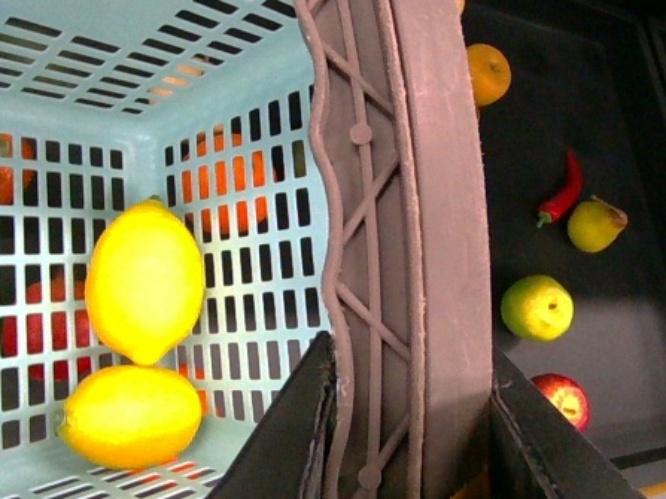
To stack the red chilli on top of the lemon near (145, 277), which way across the picture must the red chilli be moved, right or left?
(A) right
(B) left
-> B
After turning the image 90 degrees clockwise, is the lemon above or below the red chilli?
(A) above
(B) below
-> A
For someone facing the lens head-on, which arm, right or left, could reach the basket near (72, 69) without crossing their body?
(A) left
(B) right
-> B
Suppose the basket near (72, 69) gets flicked horizontally so it leaves the picture as soon as possible. Does it go left or right?
(A) right
(B) left
-> B
